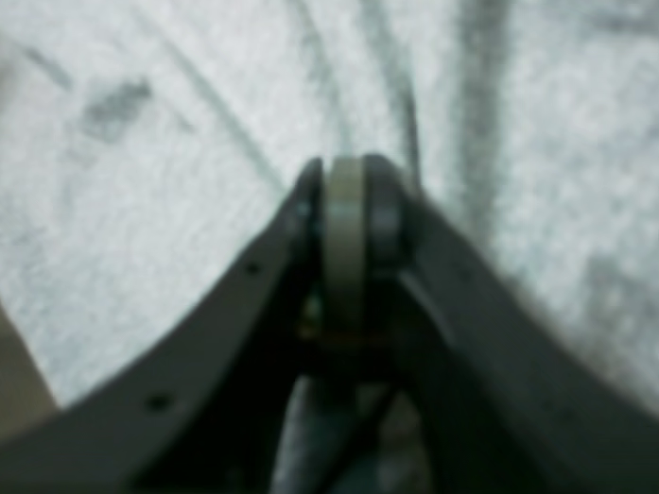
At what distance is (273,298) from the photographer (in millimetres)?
81

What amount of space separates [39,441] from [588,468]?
0.054 m

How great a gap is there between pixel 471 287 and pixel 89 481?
2.16 inches

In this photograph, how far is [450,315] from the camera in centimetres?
7.2

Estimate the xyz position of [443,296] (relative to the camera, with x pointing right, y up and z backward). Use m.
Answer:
(0.017, -0.007, -0.077)

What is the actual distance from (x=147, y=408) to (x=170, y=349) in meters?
0.011

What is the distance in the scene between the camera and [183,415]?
0.058 metres

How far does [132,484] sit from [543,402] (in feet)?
0.140

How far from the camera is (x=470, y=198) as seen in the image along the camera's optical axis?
0.114m

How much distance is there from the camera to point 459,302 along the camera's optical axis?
7.5cm

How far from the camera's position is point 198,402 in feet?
0.194

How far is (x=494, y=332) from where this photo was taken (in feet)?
0.226

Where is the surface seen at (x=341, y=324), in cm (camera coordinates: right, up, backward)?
(0.3, -1.4, -9.7)

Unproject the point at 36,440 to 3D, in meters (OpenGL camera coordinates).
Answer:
(-0.029, -0.019, -0.055)

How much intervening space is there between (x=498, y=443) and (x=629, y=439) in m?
0.014

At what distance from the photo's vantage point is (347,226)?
3.61 inches

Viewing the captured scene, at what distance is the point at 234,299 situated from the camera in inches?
3.10
